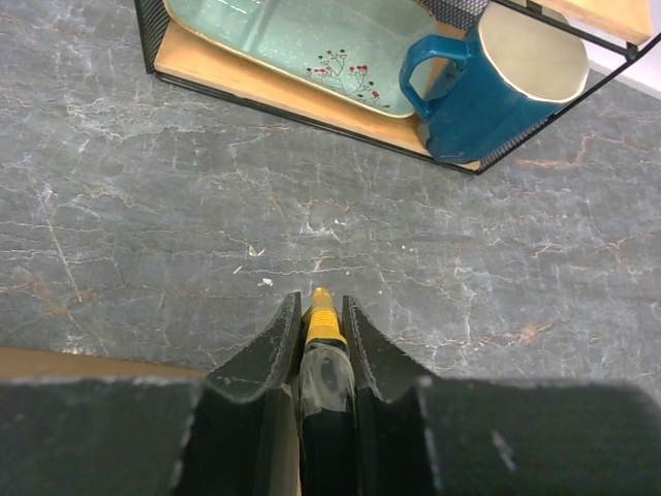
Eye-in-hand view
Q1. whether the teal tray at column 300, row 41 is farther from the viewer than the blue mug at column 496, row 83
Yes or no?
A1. yes

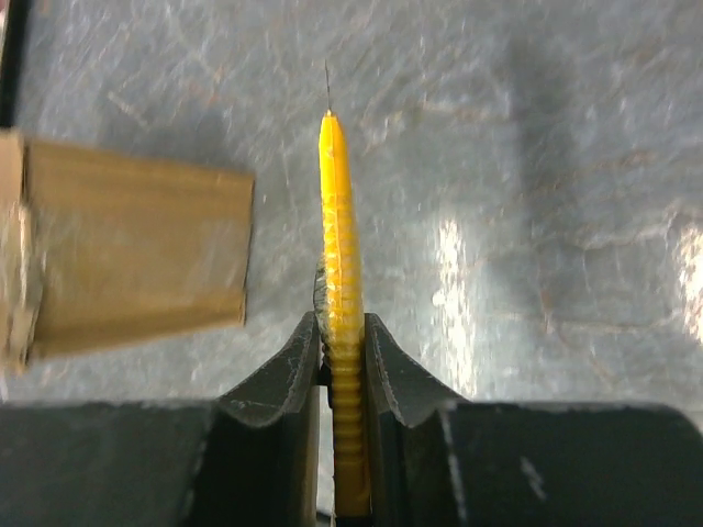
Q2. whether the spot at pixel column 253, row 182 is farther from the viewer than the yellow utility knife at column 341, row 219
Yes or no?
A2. yes

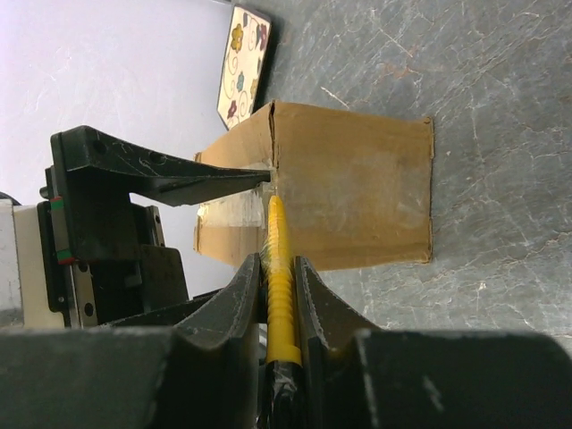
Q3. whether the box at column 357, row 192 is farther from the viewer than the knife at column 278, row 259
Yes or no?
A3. yes

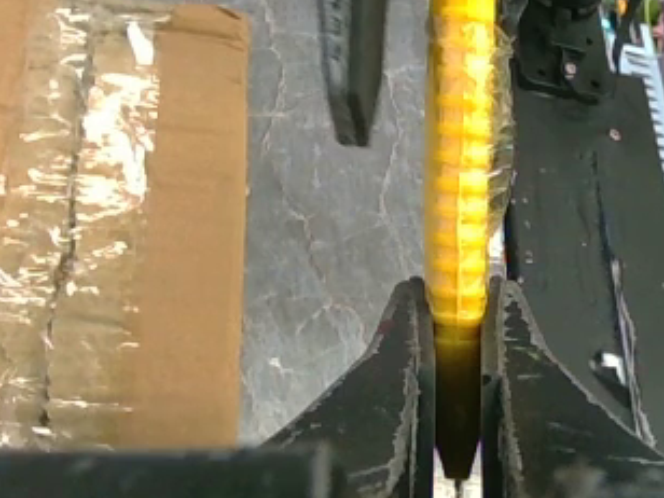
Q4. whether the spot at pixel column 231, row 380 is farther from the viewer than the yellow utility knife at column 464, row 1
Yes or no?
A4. yes

